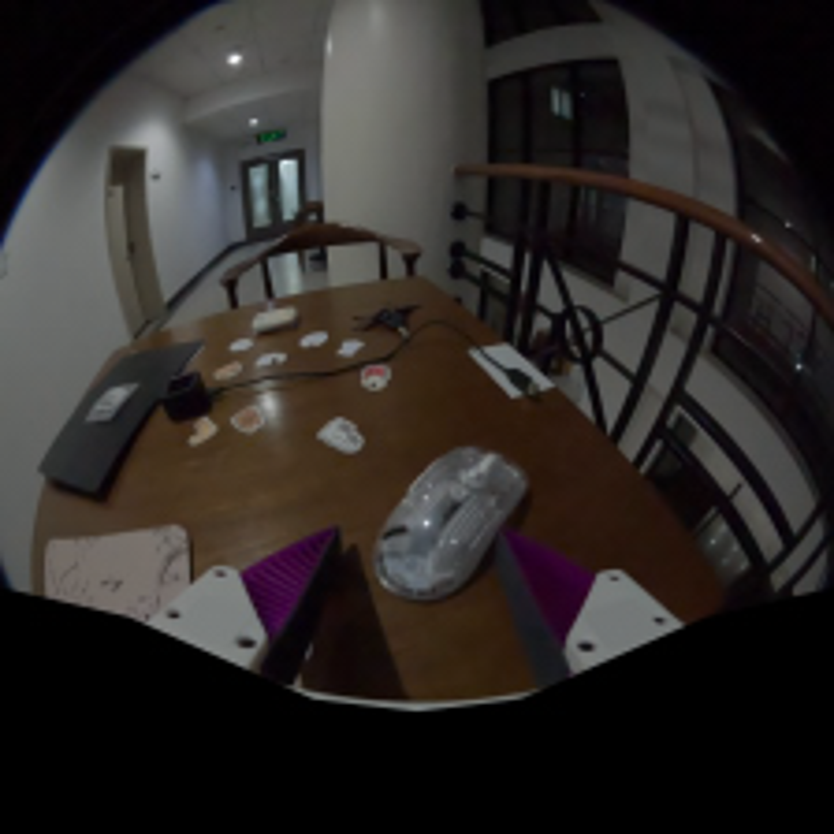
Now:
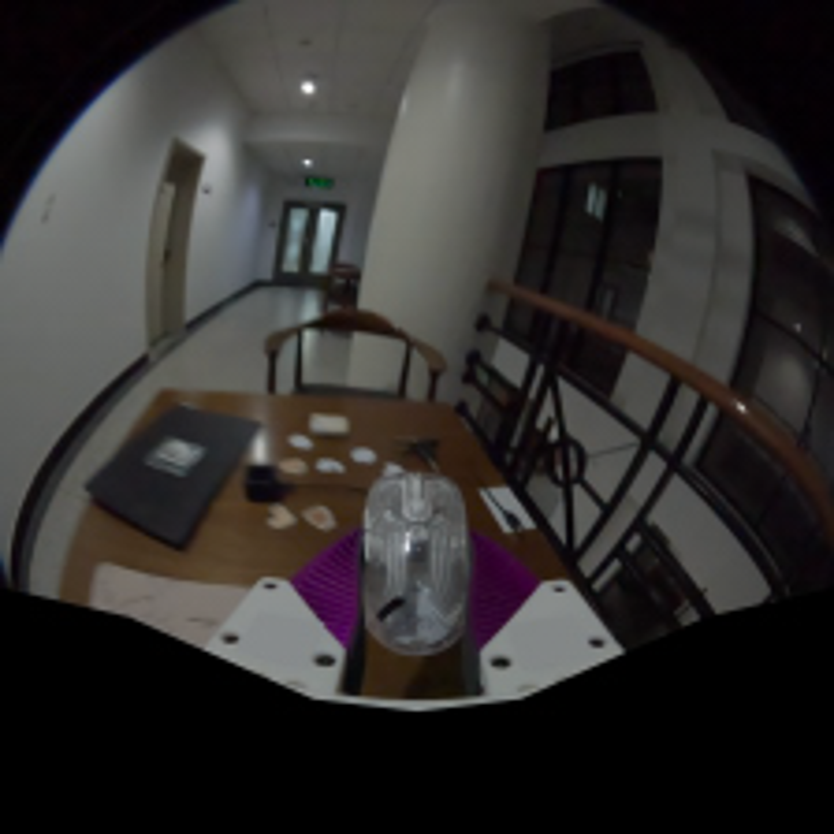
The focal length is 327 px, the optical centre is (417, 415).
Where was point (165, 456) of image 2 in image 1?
[101, 406]
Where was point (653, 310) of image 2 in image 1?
hidden
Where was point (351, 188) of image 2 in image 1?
[305, 132]
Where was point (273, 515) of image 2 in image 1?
[196, 431]
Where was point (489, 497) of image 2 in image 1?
[483, 356]
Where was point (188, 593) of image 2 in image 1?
[104, 550]
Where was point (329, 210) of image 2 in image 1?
[288, 159]
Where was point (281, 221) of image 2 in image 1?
[241, 182]
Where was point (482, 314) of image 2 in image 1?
[457, 203]
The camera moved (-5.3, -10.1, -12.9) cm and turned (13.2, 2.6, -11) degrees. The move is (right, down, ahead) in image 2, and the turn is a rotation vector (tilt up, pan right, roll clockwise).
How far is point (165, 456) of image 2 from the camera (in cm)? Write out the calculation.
Same point in image 1: (101, 406)
Lens distortion: too large to triangulate
Estimated depth ~ 40.1 cm
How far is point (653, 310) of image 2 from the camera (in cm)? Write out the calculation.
Same point in image 1: hidden, so can't triangulate
Estimated depth ~ 298.3 cm
